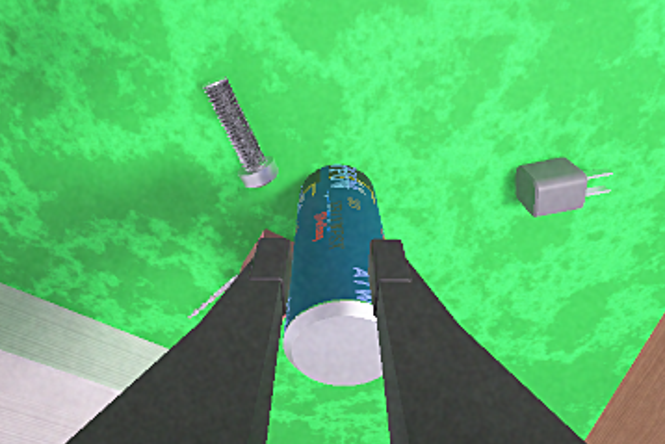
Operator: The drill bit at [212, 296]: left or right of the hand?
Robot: Left.
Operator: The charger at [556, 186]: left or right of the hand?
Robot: Right.
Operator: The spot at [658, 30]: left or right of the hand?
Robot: Right.
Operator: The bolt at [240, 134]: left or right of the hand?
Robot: Left.
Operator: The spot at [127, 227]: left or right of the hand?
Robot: Left.
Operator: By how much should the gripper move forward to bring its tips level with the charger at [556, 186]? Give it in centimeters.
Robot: About 11.7 centimeters.
